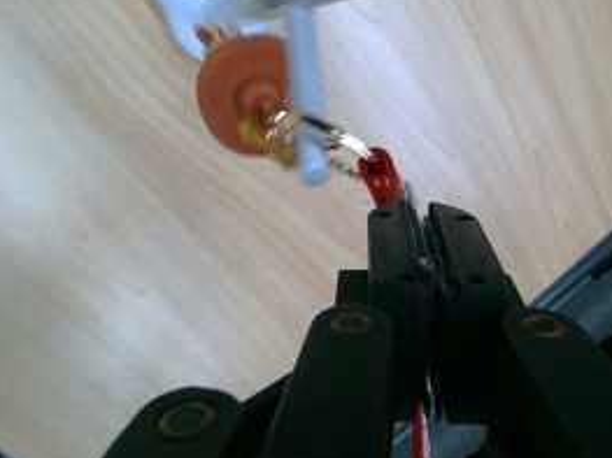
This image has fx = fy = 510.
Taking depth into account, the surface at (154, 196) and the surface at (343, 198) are 124 millimetres apart.
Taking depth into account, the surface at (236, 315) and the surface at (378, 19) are 224 millimetres apart.
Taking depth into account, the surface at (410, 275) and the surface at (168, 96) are 266 millimetres apart.
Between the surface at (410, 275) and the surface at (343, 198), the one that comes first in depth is the surface at (410, 275).
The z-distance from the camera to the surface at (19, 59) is 292 millimetres.
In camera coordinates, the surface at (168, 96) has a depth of 314 millimetres.
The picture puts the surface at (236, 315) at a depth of 369 millimetres.
